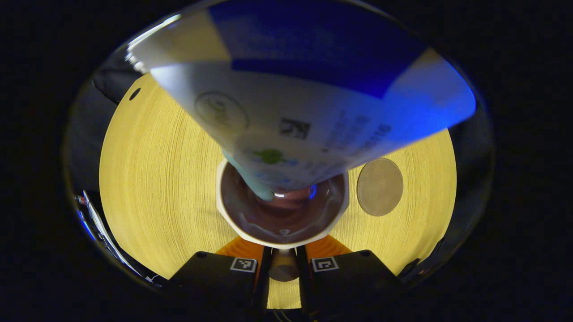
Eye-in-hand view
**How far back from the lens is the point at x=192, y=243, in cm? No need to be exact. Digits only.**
25

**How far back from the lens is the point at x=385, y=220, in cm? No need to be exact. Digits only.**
28

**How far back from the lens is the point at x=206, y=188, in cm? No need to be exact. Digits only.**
27

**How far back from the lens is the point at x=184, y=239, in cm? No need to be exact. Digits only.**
25

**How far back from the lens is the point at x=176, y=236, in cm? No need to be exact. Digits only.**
25

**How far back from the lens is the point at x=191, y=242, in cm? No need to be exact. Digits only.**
25

